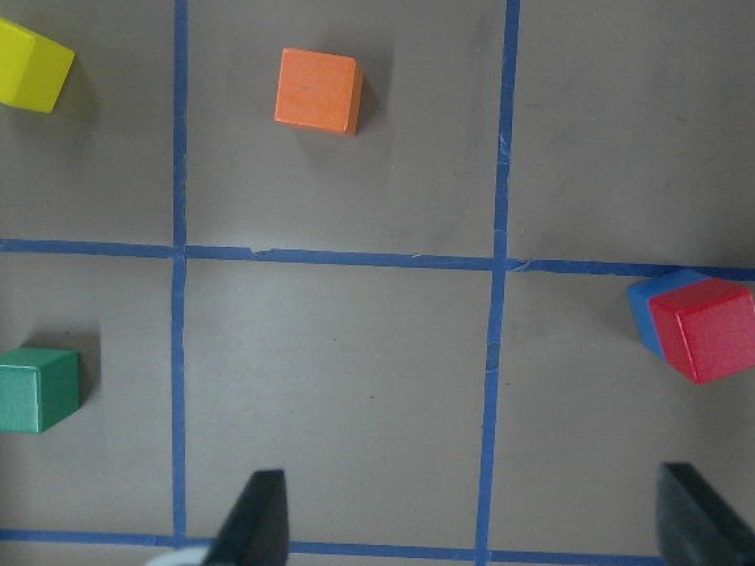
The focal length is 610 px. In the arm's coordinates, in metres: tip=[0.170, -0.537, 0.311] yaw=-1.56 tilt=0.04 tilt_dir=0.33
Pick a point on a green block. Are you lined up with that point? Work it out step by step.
Green block: pixel (40, 378)
Spot straight below the gripper: (445, 312)
Gap right in the picture: about -0.290 m
Gap up in the picture: about -0.036 m
Picture right, in the arm's axes = (cos(yaw), sin(yaw)) = (cos(-1.56), sin(-1.56)) = (0.011, -1.000)
Picture up, in the arm's axes = (-sin(yaw), cos(yaw)) = (1.000, 0.011)
Move = gap right * picture right + gap up * picture up = -0.290 * (0.011, -1.000) + (-0.036) * (1.000, 0.011) = (-0.039, 0.290) m
Goal = tip + move = (0.170, -0.537) + (-0.039, 0.290) = (0.131, -0.247) m
Length of the move = sqrt((-0.039)^2 + 0.290^2) = 0.293 m
Lined up (within 0.02 m)? 0.293 >= 0.02, so no
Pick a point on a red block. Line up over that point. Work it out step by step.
Red block: pixel (707, 322)
Spot straight below the gripper: (445, 312)
Gap right in the picture: about 0.162 m
Gap up in the picture: about 0.003 m
Picture right, in the arm's axes = (cos(yaw), sin(yaw)) = (cos(-1.56), sin(-1.56)) = (0.011, -1.000)
Picture up, in the arm's axes = (-sin(yaw), cos(yaw)) = (1.000, 0.011)
Move = gap right * picture right + gap up * picture up = 0.162 * (0.011, -1.000) + 0.003 * (1.000, 0.011) = (0.005, -0.162) m
Goal = tip + move = (0.170, -0.537) + (0.005, -0.162) = (0.175, -0.699) m
Length of the move = sqrt(0.005^2 + (-0.162)^2) = 0.162 m
Already lined up (within 0.02 m)? 0.162 >= 0.02, so no
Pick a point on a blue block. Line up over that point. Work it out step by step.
Blue block: pixel (649, 289)
Spot straight below the gripper: (445, 312)
Gap right in the picture: about 0.149 m
Gap up in the picture: about 0.017 m
Picture right, in the arm's axes = (cos(yaw), sin(yaw)) = (cos(-1.56), sin(-1.56)) = (0.011, -1.000)
Picture up, in the arm's axes = (-sin(yaw), cos(yaw)) = (1.000, 0.011)
Move = gap right * picture right + gap up * picture up = 0.149 * (0.011, -1.000) + 0.017 * (1.000, 0.011) = (0.019, -0.149) m
Goal = tip + move = (0.170, -0.537) + (0.019, -0.149) = (0.189, -0.686) m
Length of the move = sqrt(0.019^2 + (-0.149)^2) = 0.150 m
Already lined up (within 0.02 m)? 0.150 >= 0.02, so no
